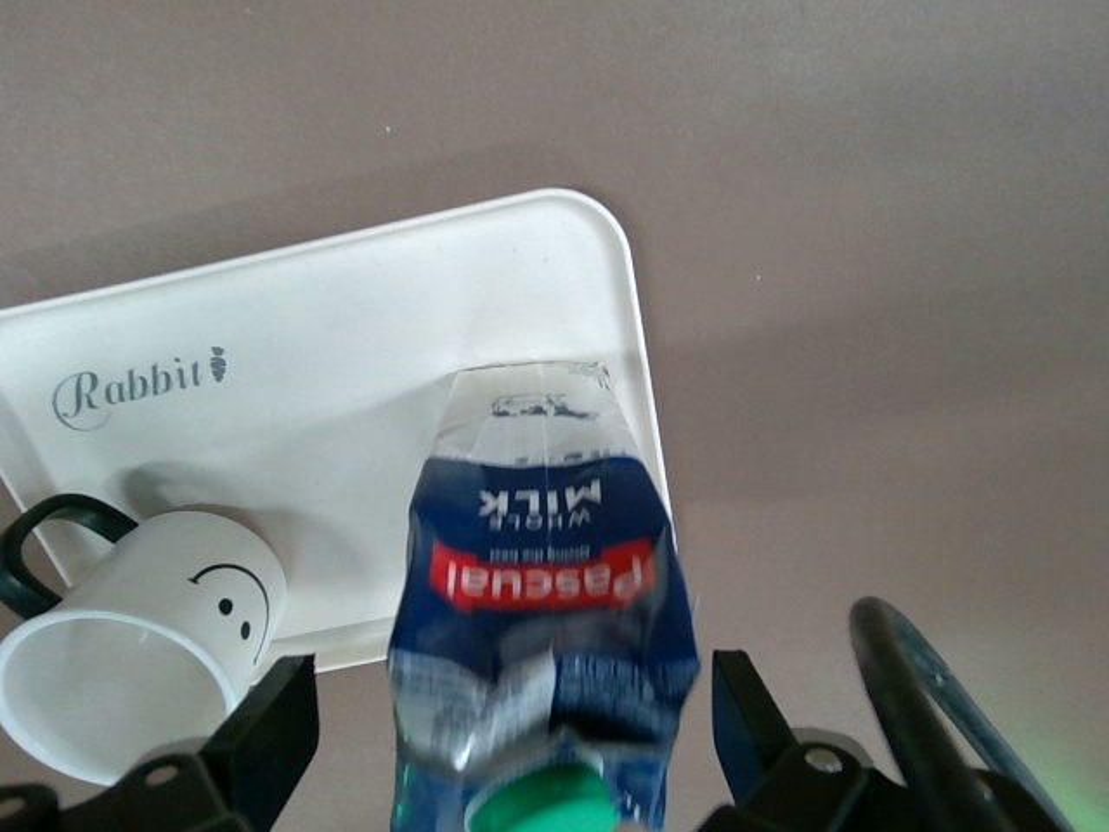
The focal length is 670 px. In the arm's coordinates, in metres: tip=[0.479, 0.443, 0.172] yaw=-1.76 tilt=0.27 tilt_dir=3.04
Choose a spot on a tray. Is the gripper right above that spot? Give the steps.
Tray: pixel (264, 389)
Going straight down, the gripper lands at: (514, 662)
Offset right in the image ≈ -0.121 m
Offset up in the image ≈ 0.013 m
Image right, in the arm's axes = (cos(yaw), sin(yaw)) = (cos(-1.76), sin(-1.76)) = (-0.188, -0.982)
Image up, in the arm's axes = (-sin(yaw), cos(yaw)) = (0.982, -0.188)
Move = offset right × image right + offset up × image up = -0.121 × (-0.188, -0.982) + 0.013 × (0.982, -0.188) = (0.036, 0.116) m
Goal = tip + move = (0.479, 0.443) + (0.036, 0.116) = (0.515, 0.559) m
Length of the move = √(0.036² + 0.116²) = 0.121 m
Lined up (within 0.02 m)? 0.121 ≥ 0.02, so no
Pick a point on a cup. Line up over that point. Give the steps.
Cup: pixel (122, 668)
Going straight down, the gripper lands at: (514, 662)
Offset right in the image ≈ -0.182 m
Offset up in the image ≈ -0.100 m
Image right, in the arm's axes = (cos(yaw), sin(yaw)) = (cos(-1.76), sin(-1.76)) = (-0.188, -0.982)
Image up, in the arm's axes = (-sin(yaw), cos(yaw)) = (0.982, -0.188)
Move = offset right × image right + offset up × image up = -0.182 × (-0.188, -0.982) + (-0.100) × (0.982, -0.188) = (-0.064, 0.198) m
Goal = tip + move = (0.479, 0.443) + (-0.064, 0.198) = (0.415, 0.641) m
Length of the move = √((-0.064)² + 0.198²) = 0.208 m
Lined up before moving (within 0.02 m)? 0.208 ≥ 0.02, so no
